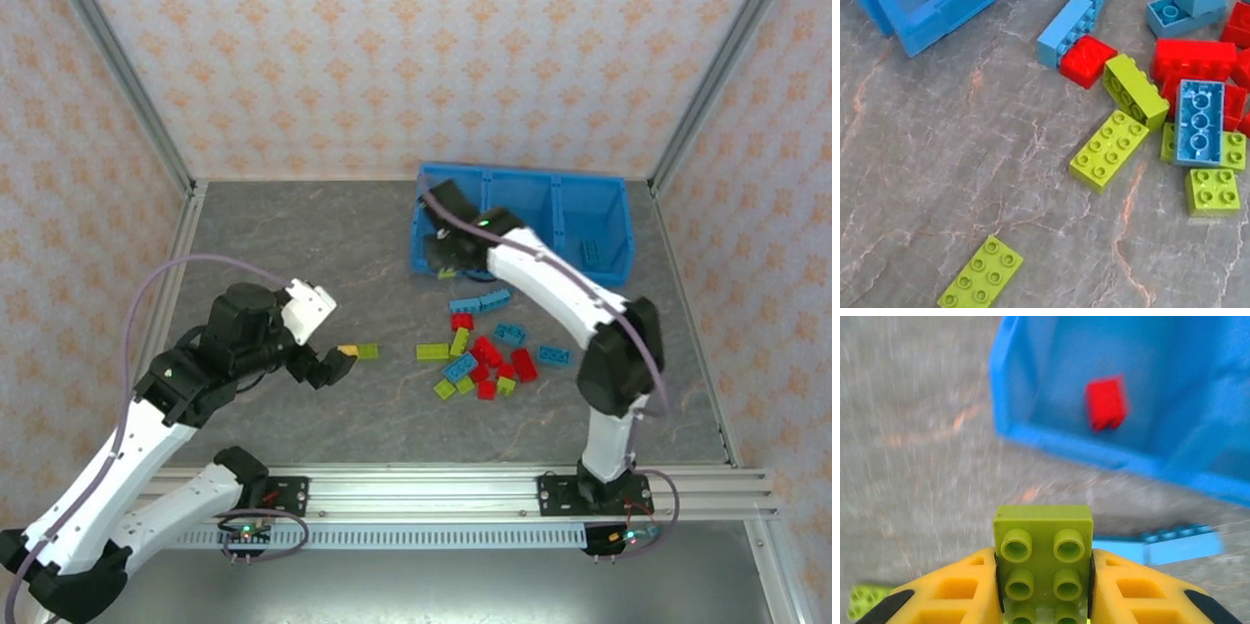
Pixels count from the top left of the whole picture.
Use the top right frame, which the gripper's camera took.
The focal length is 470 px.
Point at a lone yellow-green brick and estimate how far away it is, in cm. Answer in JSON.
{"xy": [980, 281], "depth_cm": 34.1}
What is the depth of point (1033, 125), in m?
0.407
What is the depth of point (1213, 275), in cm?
33.6
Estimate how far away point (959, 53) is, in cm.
45.2
